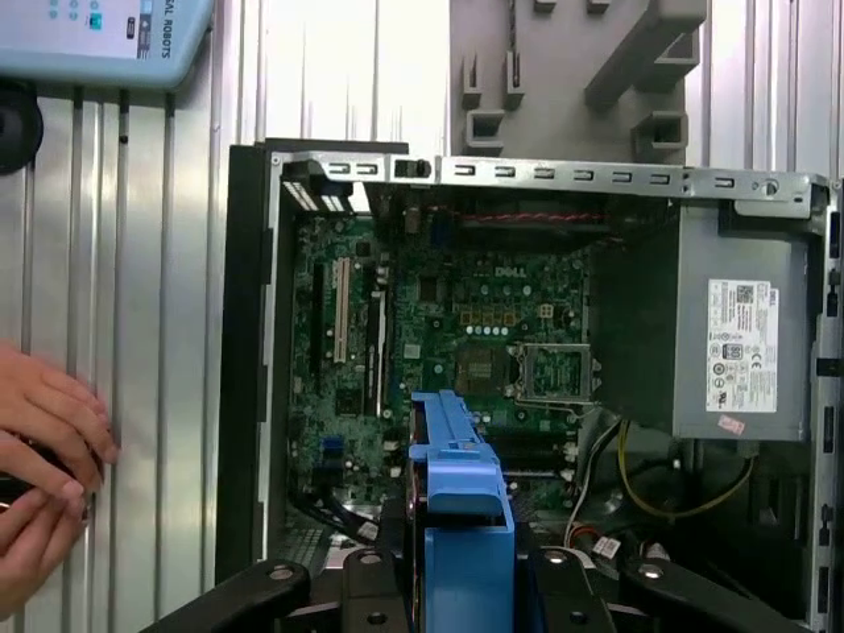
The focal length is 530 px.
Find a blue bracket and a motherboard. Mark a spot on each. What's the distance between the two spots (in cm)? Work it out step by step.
Blue bracket: pixel (470, 554), depth ≈ 12.2 cm
Motherboard: pixel (405, 315), depth ≈ 44.3 cm
Gap in the image plane ≈ 6.4 cm
Depth gap = 44.3 - 12.2 = 32.1 cm
Total distance = √(gap in the image plane² + depth gap²) = √(6.4² + 32.1²) = 32.7 cm
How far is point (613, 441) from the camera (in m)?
0.45
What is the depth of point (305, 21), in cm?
46.2
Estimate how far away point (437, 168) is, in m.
0.29
